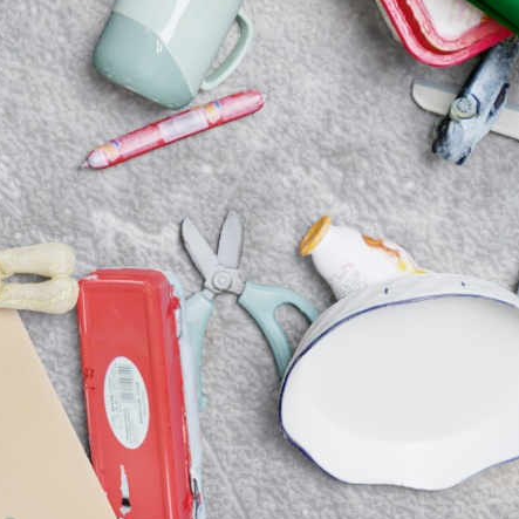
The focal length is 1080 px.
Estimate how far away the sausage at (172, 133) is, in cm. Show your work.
Edge pixels: (83, 162), (263, 95)
Physical size: about 14.5 cm
Size in the image = sqrt((263 - 83)^2 + (162 - 95)^2) = 192 px
Depth = focal length * physical size / size in the image = 1080 * 14.5 / 192 = 81.6 cm
